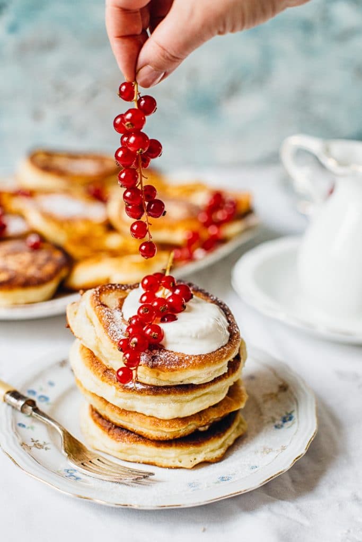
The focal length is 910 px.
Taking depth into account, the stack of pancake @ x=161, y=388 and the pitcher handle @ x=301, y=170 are 328 millimeters apart.
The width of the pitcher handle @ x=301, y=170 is 33 millimeters.
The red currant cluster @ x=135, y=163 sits 501 millimeters from the camera.
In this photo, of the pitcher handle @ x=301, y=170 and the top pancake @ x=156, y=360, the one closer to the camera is the top pancake.
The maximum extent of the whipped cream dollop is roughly 63 millimeters.
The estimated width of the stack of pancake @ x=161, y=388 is 108 millimeters.
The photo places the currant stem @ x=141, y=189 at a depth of 498 millimeters.
